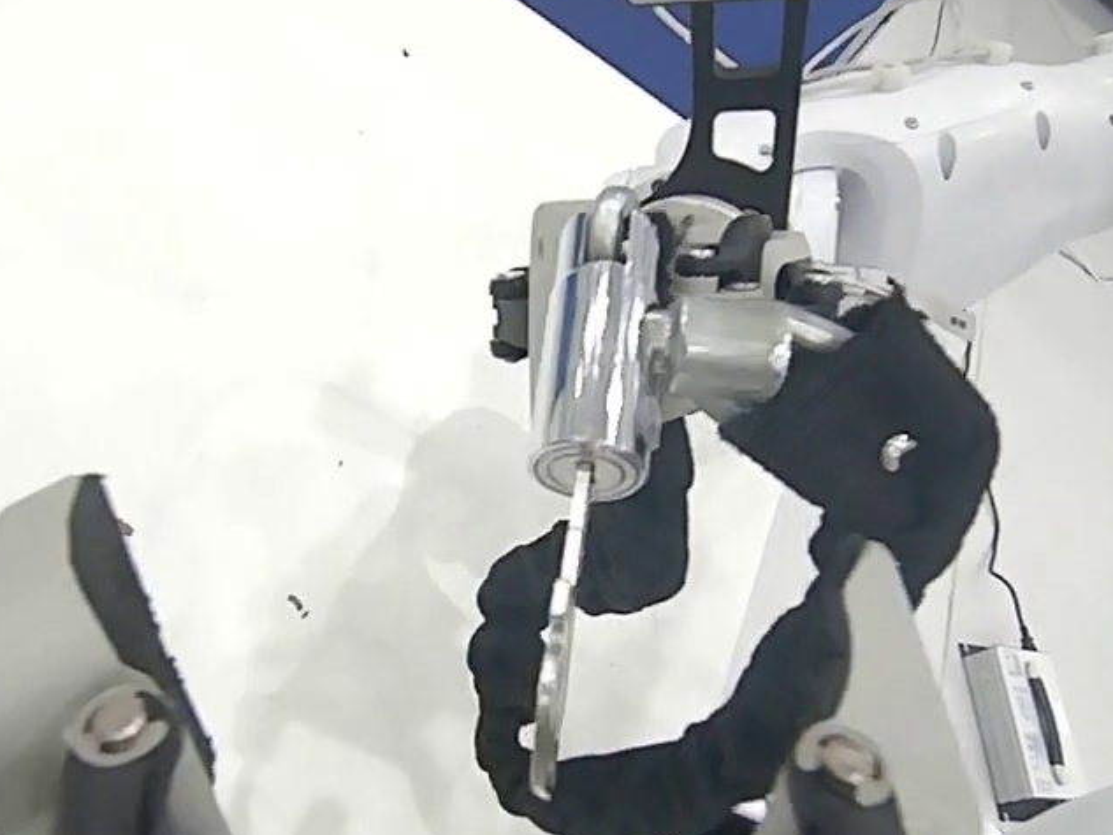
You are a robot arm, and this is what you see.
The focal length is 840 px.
the polished chrome cylinder located at (598, 415) real width	1.7 centimetres
estimated depth of the polished chrome cylinder located at (598, 415)	12.6 centimetres
